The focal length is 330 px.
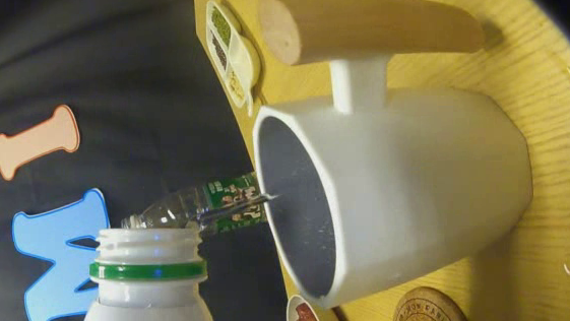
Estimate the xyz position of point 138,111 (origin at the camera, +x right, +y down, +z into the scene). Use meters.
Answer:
(-0.358, -0.158, 0.798)

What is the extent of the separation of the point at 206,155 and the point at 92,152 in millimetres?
291

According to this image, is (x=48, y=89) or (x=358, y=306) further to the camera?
(x=48, y=89)

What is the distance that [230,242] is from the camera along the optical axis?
71.1 centimetres

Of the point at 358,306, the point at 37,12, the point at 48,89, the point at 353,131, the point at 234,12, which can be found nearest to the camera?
the point at 353,131

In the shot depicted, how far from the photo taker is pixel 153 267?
8.1 centimetres

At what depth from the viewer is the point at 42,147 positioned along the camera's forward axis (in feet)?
2.39

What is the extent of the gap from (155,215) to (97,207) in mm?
524

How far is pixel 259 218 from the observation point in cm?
29.7

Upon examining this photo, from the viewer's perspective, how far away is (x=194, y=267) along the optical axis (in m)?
0.09

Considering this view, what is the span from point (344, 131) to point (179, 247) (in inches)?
2.28

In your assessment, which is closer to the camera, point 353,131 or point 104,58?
point 353,131

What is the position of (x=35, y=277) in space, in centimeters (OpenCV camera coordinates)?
(-60.7, 31.5, 60.0)

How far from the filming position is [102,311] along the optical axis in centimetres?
7.5

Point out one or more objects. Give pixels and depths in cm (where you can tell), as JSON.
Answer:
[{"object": "small white tray", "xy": [233, 53], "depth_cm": 41.2}, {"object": "wooden table", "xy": [551, 173]}, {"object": "wooden handle", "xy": [368, 28]}, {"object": "white cup", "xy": [408, 183]}, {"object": "clear plastic bottle", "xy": [205, 205]}]

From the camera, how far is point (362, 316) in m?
0.26

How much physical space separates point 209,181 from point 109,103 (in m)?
0.37

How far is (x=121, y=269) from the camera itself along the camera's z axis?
0.08 m
